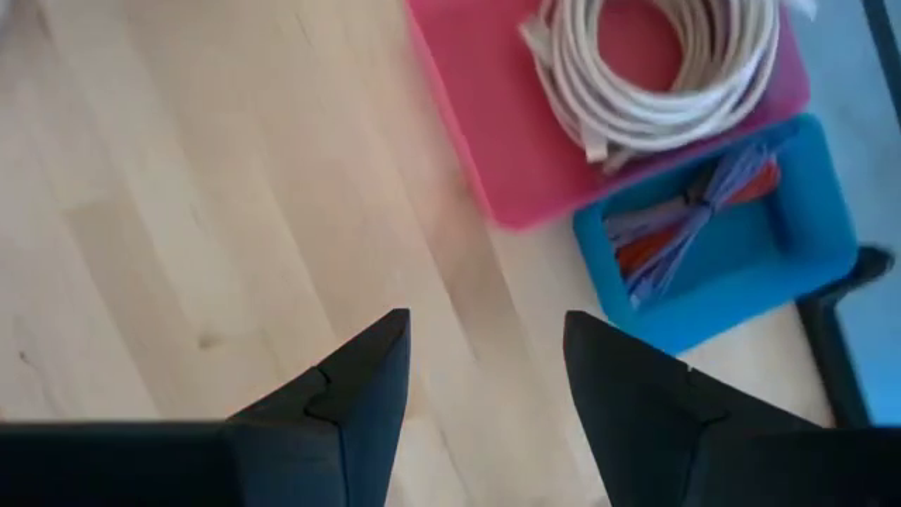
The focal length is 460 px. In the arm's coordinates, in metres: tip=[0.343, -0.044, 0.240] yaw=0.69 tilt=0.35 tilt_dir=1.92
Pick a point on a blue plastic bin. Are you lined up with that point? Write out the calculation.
Blue plastic bin: at (775, 247)
Going straight down, the gripper lands at: (421, 264)
Gap right in the image ≈ 0.310 m
Gap up in the image ≈ 0.015 m
Image right, in the arm's axes = (cos(yaw), sin(yaw)) = (cos(0.69), sin(0.69)) = (0.771, 0.637)
Image up, in the arm's axes = (-sin(yaw), cos(yaw)) = (-0.637, 0.771)
Move = gap right × image right + gap up × image up = 0.310 × (0.771, 0.637) + 0.015 × (-0.637, 0.771) = (0.229, 0.209) m
Target = tip + move = (0.343, -0.044) + (0.229, 0.209) = (0.572, 0.165) m
Length of the move = √(0.229² + 0.209²) = 0.310 m
Lined up (within 0.02 m)? 0.310 ≥ 0.02, so no
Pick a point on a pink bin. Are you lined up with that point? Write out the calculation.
Pink bin: at (532, 178)
Going straight down, the gripper lands at: (421, 264)
Gap right in the image ≈ 0.090 m
Gap up in the image ≈ 0.070 m
Image right, in the arm's axes = (cos(yaw), sin(yaw)) = (cos(0.69), sin(0.69)) = (0.771, 0.637)
Image up, in the arm's axes = (-sin(yaw), cos(yaw)) = (-0.637, 0.771)
Move = gap right × image right + gap up × image up = 0.090 × (0.771, 0.637) + 0.070 × (-0.637, 0.771) = (0.025, 0.111) m
Target = tip + move = (0.343, -0.044) + (0.025, 0.111) = (0.368, 0.067) m
Length of the move = √(0.025² + 0.111²) = 0.114 m
Lined up (within 0.02 m)? 0.114 ≥ 0.02, so no
